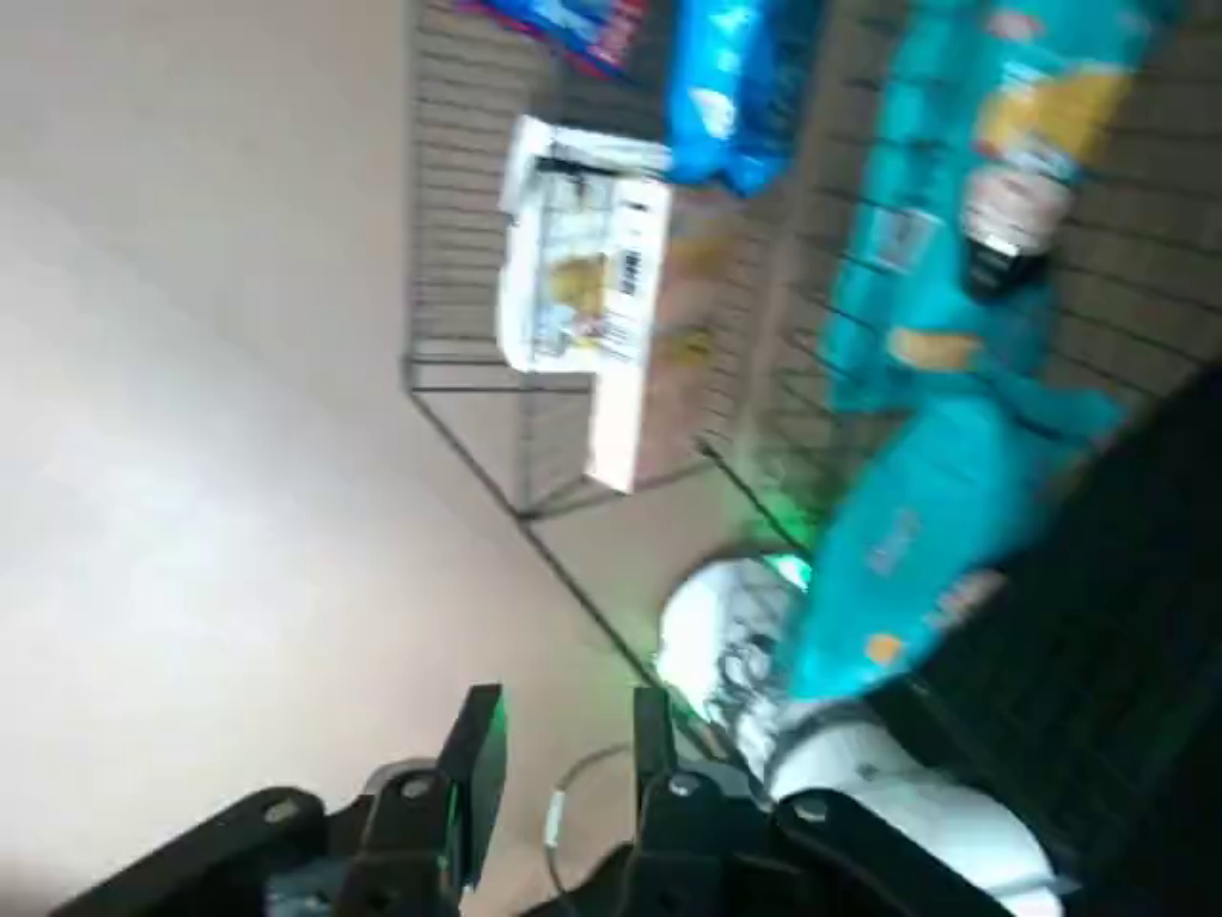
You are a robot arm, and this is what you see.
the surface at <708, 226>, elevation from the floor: 7.1 inches
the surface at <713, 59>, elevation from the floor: 7.7 inches
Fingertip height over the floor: 16.4 inches
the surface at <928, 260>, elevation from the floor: 15.1 inches
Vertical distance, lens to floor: 20.7 inches
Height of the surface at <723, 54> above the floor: 7.9 inches
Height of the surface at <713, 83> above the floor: 7.8 inches
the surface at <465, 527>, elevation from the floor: 0.0 inches
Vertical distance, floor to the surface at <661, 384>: 7.7 inches
